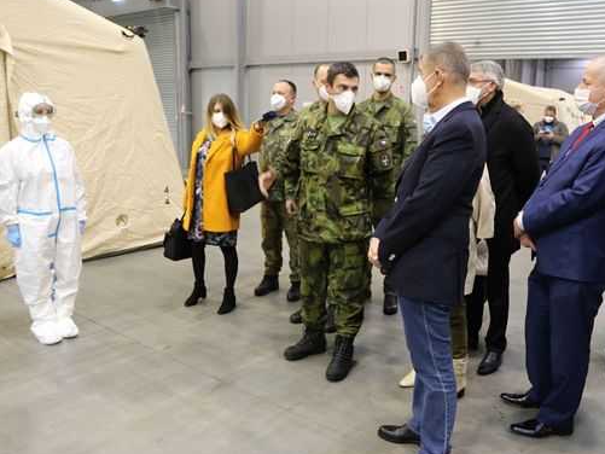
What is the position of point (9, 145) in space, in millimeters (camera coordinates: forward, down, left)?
(3393, -467, 1682)

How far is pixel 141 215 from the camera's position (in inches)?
231

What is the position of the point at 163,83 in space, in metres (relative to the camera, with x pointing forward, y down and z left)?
(12.69, -3.11, 3.01)

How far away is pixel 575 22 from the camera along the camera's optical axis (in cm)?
731

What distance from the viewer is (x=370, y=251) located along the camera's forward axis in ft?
7.24

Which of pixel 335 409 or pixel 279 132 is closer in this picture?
pixel 335 409

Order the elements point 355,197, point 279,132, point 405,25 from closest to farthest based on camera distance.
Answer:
point 355,197 < point 279,132 < point 405,25

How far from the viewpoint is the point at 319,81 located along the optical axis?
3523 millimetres

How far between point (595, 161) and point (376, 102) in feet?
6.52

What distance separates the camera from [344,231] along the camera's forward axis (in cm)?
304

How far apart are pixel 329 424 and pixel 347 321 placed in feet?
2.16

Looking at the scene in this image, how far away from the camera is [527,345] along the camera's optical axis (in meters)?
2.65

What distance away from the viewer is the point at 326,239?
3067 millimetres

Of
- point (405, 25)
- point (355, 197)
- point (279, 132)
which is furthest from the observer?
point (405, 25)

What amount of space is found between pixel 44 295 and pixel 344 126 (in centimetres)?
215

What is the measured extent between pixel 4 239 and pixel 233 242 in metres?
2.07

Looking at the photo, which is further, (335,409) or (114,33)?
(114,33)

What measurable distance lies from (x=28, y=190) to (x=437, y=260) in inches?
98.9

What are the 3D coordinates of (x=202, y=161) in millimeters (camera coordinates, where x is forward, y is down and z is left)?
(4019, -455, 692)

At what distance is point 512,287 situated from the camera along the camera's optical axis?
4.91 metres

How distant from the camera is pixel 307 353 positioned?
341 cm

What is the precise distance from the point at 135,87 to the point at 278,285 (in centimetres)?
260

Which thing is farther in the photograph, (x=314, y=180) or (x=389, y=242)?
(x=314, y=180)
